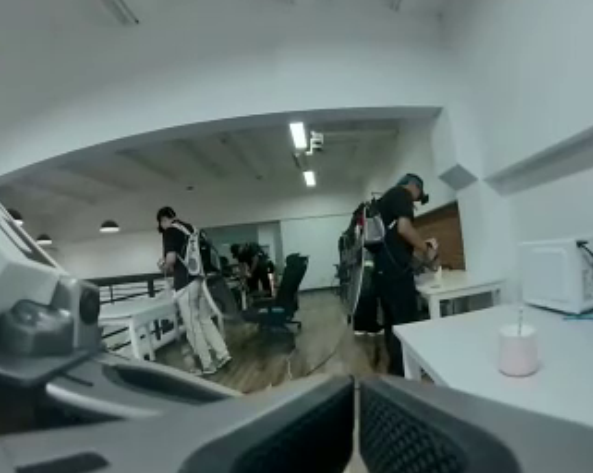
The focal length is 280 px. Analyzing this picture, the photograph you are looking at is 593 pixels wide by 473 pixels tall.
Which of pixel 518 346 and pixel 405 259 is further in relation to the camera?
pixel 405 259

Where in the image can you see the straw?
[520,324]

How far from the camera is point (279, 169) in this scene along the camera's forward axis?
532.6 centimetres

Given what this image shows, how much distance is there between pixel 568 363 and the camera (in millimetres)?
387

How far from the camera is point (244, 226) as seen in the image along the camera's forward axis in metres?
5.221

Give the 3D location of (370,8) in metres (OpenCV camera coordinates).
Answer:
(0.561, -2.011, 1.992)

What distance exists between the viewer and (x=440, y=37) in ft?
6.280

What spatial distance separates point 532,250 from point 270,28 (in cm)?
244.6

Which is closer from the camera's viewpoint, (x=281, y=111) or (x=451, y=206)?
(x=281, y=111)

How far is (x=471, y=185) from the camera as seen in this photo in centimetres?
183.1

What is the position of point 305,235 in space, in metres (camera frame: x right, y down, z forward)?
(0.162, -0.016, 5.021)

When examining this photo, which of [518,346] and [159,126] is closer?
[518,346]

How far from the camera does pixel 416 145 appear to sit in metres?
3.129

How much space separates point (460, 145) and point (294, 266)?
2388mm

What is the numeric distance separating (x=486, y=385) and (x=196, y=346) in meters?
2.758

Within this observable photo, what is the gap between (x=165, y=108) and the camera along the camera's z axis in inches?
81.76

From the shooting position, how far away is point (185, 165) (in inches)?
213.72

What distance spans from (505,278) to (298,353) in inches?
84.04
